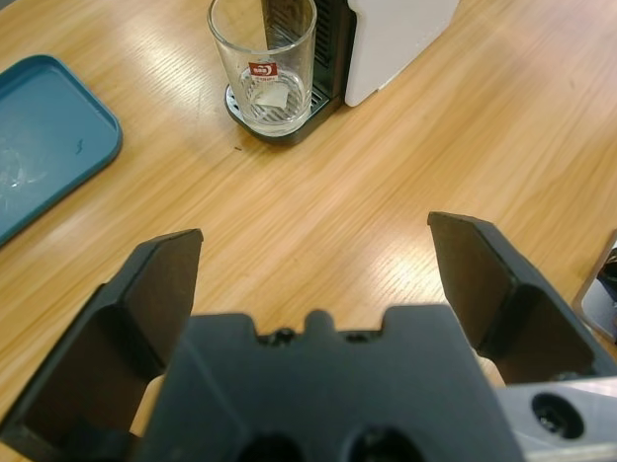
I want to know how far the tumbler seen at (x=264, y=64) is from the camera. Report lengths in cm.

20.4 cm

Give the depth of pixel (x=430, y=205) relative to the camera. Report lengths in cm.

27.9 cm

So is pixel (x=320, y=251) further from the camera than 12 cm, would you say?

Yes

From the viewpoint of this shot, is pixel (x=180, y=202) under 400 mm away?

Yes

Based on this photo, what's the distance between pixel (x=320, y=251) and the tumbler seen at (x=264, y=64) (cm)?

14.7 cm

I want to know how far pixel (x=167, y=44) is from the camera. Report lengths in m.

0.339 m

